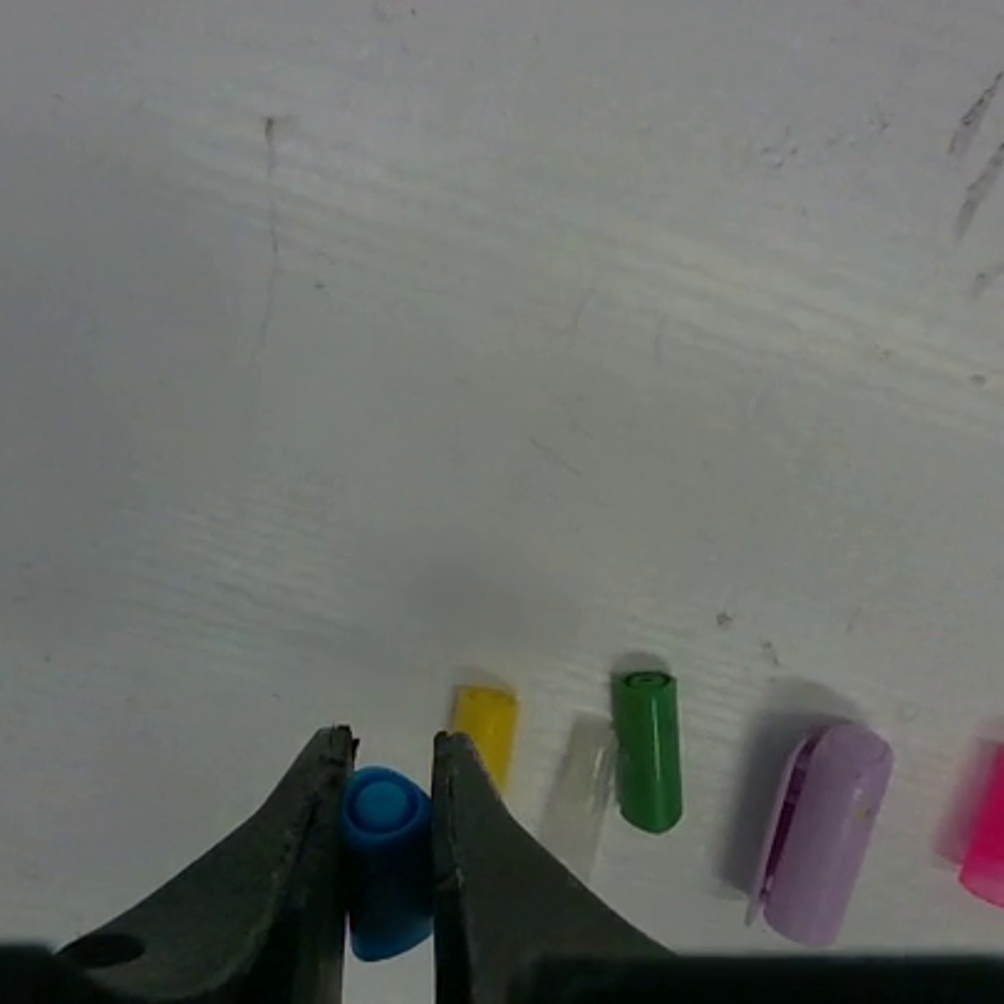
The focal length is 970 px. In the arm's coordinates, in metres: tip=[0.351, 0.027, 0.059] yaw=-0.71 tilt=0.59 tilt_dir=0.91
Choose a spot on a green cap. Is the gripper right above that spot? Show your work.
Green cap: at (643, 695)
Spot straight below the gripper: (410, 739)
Offset right in the picture ≈ 0.041 m
Offset up in the picture ≈ -0.007 m (measured parallel to the ground, though from here the point appears above the landing spot)
Picture right, in the arm's axes = (cos(yaw), sin(yaw)) = (cos(-0.71), sin(-0.71)) = (0.758, -0.652)
Picture up, in the arm's axes = (-sin(yaw), cos(yaw)) = (0.652, 0.758)
Move = offset right × picture right + offset up × picture up = 0.041 × (0.758, -0.652) + (-0.007) × (0.652, 0.758) = (0.027, -0.032) m
Goal = tip + move = (0.351, 0.027) + (0.027, -0.032) = (0.378, -0.005) m
Distance to move = √(0.027² + (-0.032)²) = 0.042 m
Lined up (within 0.02 m)? 0.042 ≥ 0.02, so no
